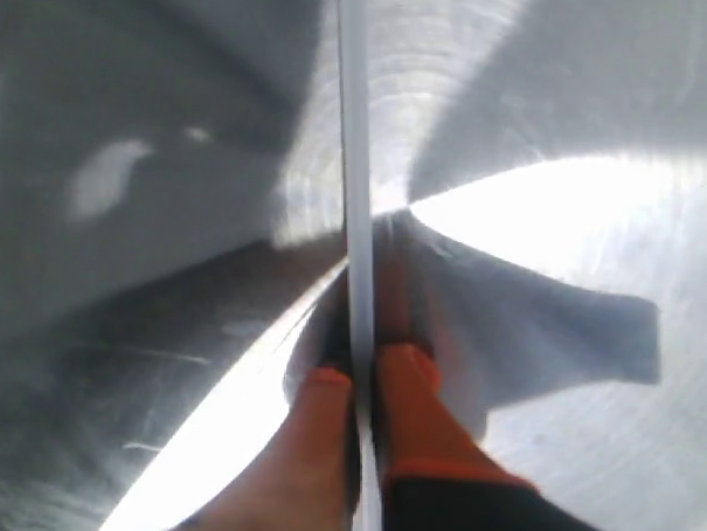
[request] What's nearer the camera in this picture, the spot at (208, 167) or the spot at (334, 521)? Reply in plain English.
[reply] Comparing the spot at (208, 167) and the spot at (334, 521), the smaller distance from the camera belongs to the spot at (334, 521).
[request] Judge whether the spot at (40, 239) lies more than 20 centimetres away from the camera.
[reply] no
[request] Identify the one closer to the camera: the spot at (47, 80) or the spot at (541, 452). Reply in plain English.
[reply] Comparing the spot at (47, 80) with the spot at (541, 452), the nearer to the camera is the spot at (47, 80).
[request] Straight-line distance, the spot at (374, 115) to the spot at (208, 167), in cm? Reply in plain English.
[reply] Taking depth into account, the spot at (374, 115) and the spot at (208, 167) are 3.2 centimetres apart.
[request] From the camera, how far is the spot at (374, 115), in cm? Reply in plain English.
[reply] The range from the camera to the spot at (374, 115) is 10.9 centimetres.
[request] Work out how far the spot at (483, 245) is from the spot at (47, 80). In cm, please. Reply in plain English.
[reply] The segment joining the spot at (483, 245) and the spot at (47, 80) has a length of 8.5 centimetres.
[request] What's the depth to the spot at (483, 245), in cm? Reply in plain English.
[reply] The spot at (483, 245) lies at roughly 11.6 centimetres from the camera.
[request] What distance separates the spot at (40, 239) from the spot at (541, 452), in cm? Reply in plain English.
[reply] The direct distance between the spot at (40, 239) and the spot at (541, 452) works out to 11.1 centimetres.
